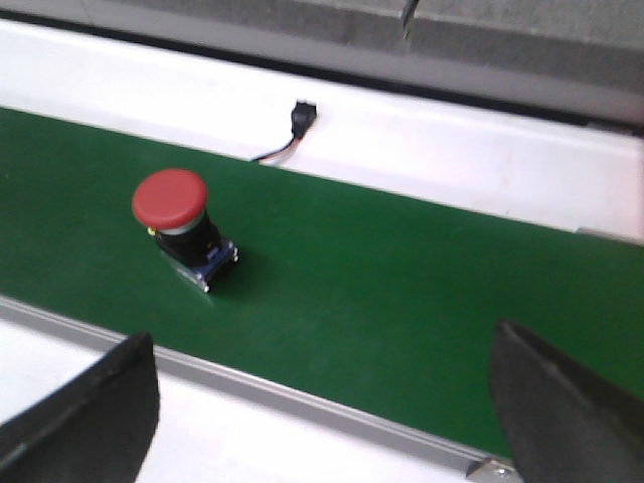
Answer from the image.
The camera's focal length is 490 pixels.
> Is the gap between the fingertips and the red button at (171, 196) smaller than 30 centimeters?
Yes.
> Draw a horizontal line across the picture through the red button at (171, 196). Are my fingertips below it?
Yes.
